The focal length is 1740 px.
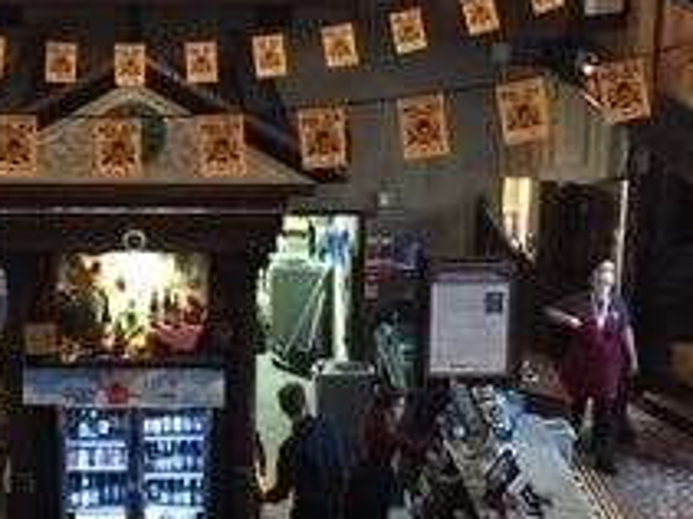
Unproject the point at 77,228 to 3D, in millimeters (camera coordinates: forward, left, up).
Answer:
(10126, 1576, 181)

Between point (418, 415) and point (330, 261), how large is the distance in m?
3.90

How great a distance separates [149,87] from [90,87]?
346 millimetres

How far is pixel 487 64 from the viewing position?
15.8 metres

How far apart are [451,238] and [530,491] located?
20.6ft

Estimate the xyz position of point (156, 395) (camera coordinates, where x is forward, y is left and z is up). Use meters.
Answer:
(10.52, 1.15, -0.82)

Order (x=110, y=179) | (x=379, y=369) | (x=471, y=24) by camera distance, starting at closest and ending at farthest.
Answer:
(x=110, y=179)
(x=471, y=24)
(x=379, y=369)

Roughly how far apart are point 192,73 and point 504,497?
3.30 m

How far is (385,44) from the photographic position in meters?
15.1

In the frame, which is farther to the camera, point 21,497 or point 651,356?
point 651,356

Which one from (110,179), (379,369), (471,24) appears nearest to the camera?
(110,179)

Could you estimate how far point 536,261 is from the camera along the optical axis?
1661cm

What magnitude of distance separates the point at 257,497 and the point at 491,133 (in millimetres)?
6296

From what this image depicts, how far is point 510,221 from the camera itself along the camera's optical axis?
16.7 metres

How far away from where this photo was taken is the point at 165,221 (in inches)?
399

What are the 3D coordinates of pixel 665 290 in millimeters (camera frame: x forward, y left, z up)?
(15466, -2731, -262)

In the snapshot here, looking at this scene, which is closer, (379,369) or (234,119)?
(234,119)

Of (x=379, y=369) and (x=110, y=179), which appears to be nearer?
(x=110, y=179)

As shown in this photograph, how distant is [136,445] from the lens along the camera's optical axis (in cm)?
1062

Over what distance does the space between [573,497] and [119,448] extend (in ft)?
9.00

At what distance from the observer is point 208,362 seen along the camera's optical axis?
1053 centimetres

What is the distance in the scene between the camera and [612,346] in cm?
1373

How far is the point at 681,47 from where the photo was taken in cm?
1174
